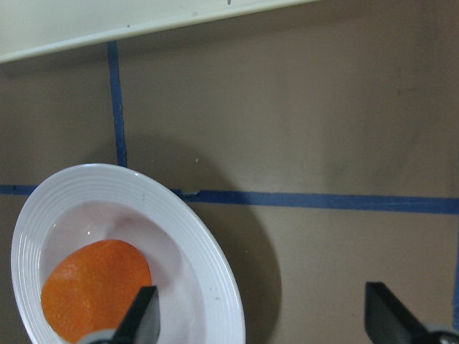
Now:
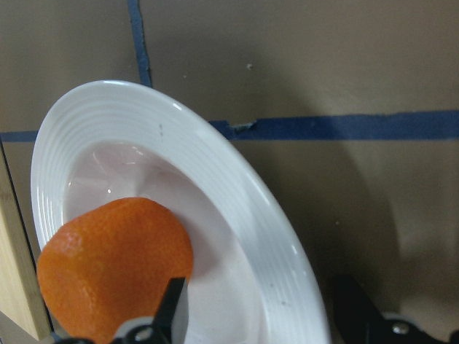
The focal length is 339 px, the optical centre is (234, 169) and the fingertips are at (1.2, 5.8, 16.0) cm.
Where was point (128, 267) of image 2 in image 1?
[116, 286]
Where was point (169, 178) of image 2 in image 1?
[135, 226]
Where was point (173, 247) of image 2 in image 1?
[141, 272]
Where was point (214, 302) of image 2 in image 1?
[164, 312]
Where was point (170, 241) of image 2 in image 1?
[140, 268]
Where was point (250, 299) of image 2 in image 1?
[192, 304]
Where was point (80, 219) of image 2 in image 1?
[78, 254]
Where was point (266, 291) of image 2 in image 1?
[206, 292]
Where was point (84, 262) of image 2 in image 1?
[89, 283]
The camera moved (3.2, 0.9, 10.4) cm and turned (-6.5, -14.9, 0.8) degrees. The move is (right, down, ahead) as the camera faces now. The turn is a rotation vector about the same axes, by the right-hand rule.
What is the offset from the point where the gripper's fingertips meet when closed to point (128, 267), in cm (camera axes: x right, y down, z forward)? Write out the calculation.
In image 1: (116, 286)
Lens distortion: small
Without the rotation = (116, 286) rotated by (6.5, 14.9, -0.8) degrees = (212, 240)
Shift in x = 212 - 128 = 84 px
Pixels from centre = 212 - 234 = -22 px
Depth = (focal length · move right - pixels from centre · move ahead) / shift = (339 · 3.2 - (-22) · 10.4) / 84 = (1084.8 - (-228.8)) / 84 = 1313.6 / 84 = 15.6 cm
Right of the camera = (x - centre x) · depth / focal length = (128 - 234) · 15.6 / 339 = -4.9 cm
Down from the camera = (y - centre y) · depth / focal length = (267 - 169) · 15.6 / 339 = 4.5 cm
Offset = (right, down, depth) - fingertips = (-4.9, 4.5, 15.6) - (1.2, 5.8, 16.0) = (-6.1, -1.3, -0.4) cm
Is that point where the fingertips would close? no
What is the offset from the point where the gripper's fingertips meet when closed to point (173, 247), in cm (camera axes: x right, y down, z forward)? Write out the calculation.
In image 1: (141, 272)
Lens distortion: small
Without the rotation = (141, 272) rotated by (6.5, 14.9, -0.8) degrees = (234, 229)
Shift in x = 234 - 173 = 61 px
Pixels from centre = 234 - 234 = 0 px
Depth = (focal length · move right - pixels from centre · move ahead) / shift = (339 · 3.2 - 0 · 10.4) / 61 = (1084.8 - 0) / 61 = 1084.8 / 61 = 17.8 cm
Right of the camera = (x - centre x) · depth / focal length = (173 - 234) · 17.8 / 339 = -3.2 cm
Down from the camera = (y - centre y) · depth / focal length = (247 - 169) · 17.8 / 339 = 4.1 cm
Offset = (right, down, depth) - fingertips = (-3.2, 4.1, 17.8) - (1.2, 5.8, 16.0) = (-4.4, -1.7, 1.8) cm
Is that point where the fingertips would close? no
